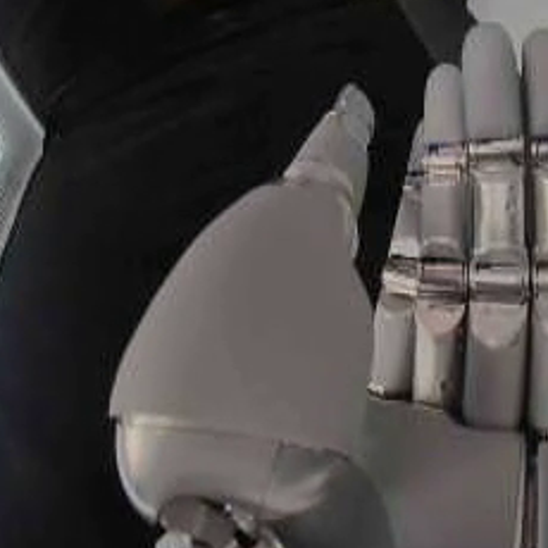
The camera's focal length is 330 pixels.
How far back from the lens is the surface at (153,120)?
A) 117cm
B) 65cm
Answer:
A)
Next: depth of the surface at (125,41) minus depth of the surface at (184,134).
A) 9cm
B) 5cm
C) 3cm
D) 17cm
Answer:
D)
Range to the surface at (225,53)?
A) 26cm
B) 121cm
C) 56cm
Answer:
B)
